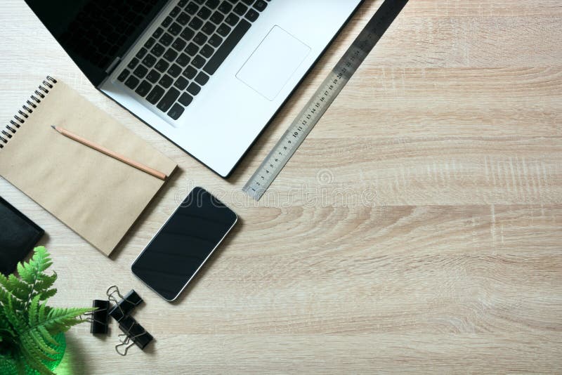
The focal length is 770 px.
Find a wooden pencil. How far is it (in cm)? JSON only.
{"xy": [109, 153], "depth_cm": 102.1}
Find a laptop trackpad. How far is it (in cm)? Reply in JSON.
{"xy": [273, 62], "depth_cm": 102.8}
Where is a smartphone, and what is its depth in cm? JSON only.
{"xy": [183, 244], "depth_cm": 100.6}
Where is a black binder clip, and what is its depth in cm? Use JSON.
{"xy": [132, 335], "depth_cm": 98.9}
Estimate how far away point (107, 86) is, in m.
1.024
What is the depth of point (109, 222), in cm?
100.9
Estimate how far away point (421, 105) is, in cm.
103.1
